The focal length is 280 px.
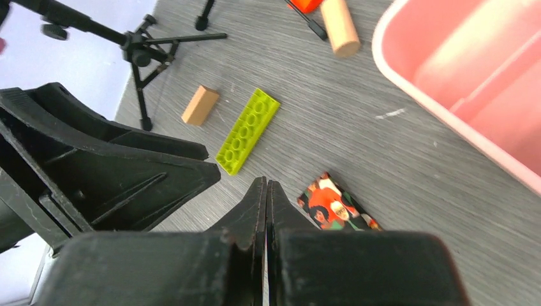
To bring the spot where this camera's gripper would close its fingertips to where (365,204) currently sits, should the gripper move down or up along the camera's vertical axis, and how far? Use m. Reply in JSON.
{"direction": "down", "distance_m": 0.027}

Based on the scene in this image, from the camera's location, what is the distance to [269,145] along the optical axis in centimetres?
29.7

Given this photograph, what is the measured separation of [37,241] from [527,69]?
80.8 centimetres

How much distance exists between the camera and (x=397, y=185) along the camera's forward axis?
0.223m

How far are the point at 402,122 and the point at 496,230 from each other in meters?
0.098

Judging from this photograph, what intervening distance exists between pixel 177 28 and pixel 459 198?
416mm

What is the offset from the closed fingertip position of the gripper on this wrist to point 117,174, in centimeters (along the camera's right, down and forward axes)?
(-8.7, -0.5, 1.0)

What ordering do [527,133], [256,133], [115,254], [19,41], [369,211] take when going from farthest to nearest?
[19,41] → [256,133] → [369,211] → [527,133] → [115,254]

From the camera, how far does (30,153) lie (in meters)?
0.130

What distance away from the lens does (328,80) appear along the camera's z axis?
10.48 inches

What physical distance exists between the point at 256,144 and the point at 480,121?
0.660 feet

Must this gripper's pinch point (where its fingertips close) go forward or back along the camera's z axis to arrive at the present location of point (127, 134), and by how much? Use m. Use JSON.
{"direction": "forward", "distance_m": 0.055}

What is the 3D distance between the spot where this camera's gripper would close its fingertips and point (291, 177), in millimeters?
131

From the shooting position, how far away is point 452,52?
209mm

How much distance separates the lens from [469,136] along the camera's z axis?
0.129m

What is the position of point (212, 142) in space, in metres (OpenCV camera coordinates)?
(-0.075, -0.014, 0.346)

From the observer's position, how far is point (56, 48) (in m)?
0.453

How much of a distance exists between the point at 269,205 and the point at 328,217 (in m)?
0.139

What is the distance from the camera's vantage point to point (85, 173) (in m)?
0.151

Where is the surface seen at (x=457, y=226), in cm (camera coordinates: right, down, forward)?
(13.4, 5.3, 19.8)

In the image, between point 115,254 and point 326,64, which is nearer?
point 115,254

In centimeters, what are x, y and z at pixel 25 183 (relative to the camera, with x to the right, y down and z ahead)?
(-12.6, 1.5, 13.9)

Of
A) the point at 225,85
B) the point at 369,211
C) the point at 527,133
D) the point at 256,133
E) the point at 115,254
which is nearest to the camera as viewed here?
the point at 115,254

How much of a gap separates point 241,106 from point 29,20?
0.375 m

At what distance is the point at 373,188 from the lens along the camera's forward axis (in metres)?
0.233

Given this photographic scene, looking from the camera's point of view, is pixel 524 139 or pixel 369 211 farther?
pixel 369 211

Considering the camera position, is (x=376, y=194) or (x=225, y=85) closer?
(x=376, y=194)
